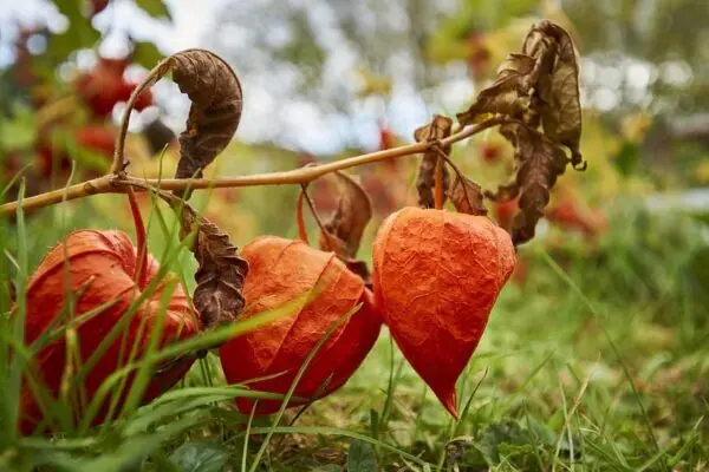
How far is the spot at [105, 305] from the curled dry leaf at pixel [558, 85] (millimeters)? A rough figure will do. 147
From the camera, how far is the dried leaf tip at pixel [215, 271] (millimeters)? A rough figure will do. 282
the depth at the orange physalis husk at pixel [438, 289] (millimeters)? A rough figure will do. 287
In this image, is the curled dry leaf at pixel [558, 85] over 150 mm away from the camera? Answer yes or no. yes
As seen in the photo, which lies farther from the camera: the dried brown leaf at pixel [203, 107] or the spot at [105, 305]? dried brown leaf at pixel [203, 107]
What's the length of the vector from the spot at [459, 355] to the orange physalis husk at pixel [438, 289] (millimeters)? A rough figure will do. 19
